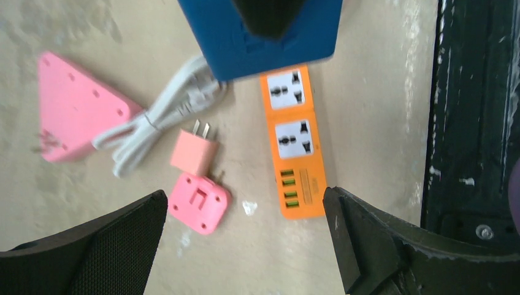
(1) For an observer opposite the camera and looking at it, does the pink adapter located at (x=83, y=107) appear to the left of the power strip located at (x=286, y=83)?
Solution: no
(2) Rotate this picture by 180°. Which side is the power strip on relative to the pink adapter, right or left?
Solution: left
